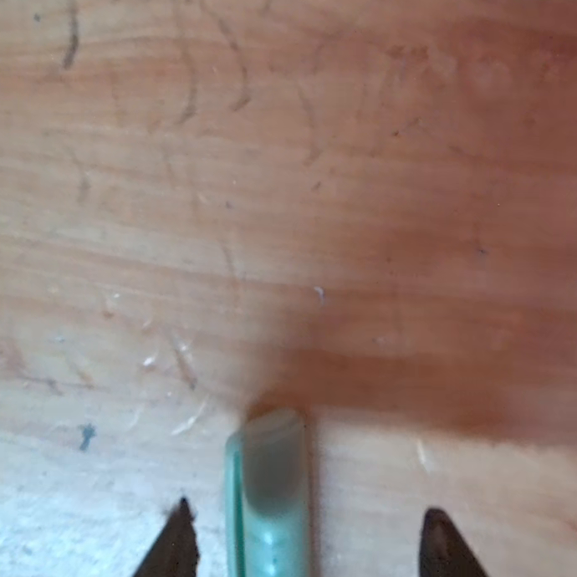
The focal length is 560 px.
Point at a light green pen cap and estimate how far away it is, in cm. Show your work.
Pixel: (278, 443)
Edge pixels: (229, 573), (311, 571)
Apparent span = √((311 − 229)² + (573 − 571)²) = 82 px
True span ≈ 1.7 cm
Depth = focal length × true span / apparent span = 560 × 1.7 / 82 = 11.6 cm
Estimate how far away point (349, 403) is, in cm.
11.3
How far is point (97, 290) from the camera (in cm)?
11.6
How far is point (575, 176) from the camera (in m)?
0.10
